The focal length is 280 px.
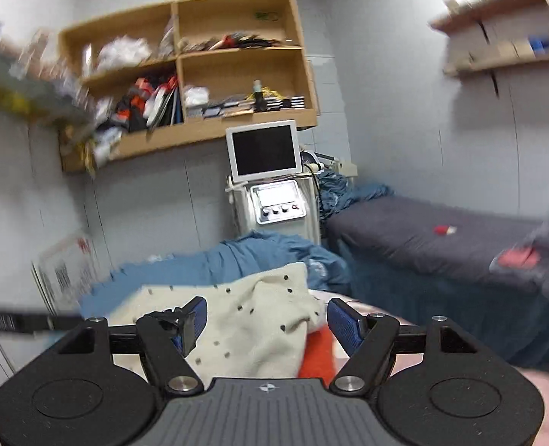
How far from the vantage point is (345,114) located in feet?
8.040

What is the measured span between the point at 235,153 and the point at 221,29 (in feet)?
2.668

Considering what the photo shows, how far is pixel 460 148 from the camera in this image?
54.60 inches

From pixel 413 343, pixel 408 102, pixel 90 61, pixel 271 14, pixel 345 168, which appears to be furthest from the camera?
pixel 345 168

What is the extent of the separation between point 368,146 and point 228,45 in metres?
1.458

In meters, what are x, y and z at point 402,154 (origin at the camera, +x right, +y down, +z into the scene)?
(0.938, -0.507, 1.897)

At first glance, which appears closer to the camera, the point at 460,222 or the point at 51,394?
the point at 51,394

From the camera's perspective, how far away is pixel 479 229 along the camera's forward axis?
1.025 metres

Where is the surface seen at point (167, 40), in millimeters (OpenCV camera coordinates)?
(-554, -964, 1181)

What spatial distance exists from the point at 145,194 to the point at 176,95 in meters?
0.586

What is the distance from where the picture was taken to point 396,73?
1.706m

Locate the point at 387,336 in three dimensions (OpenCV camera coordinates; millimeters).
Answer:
(36, 35, 78)

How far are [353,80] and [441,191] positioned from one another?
4.158 feet

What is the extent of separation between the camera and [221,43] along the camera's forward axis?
125.4cm

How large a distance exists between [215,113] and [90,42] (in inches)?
37.60

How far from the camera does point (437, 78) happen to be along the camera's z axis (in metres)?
1.386

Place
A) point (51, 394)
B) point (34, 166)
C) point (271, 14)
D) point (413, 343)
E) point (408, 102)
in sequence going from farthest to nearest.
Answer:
point (408, 102), point (271, 14), point (34, 166), point (413, 343), point (51, 394)

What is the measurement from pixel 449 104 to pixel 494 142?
0.381 meters

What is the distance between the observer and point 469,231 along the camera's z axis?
103.6 cm

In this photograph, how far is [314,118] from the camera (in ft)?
4.768

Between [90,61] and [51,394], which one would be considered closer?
[51,394]

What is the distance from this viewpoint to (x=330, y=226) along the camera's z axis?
1.638m

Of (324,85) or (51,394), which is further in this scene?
(324,85)
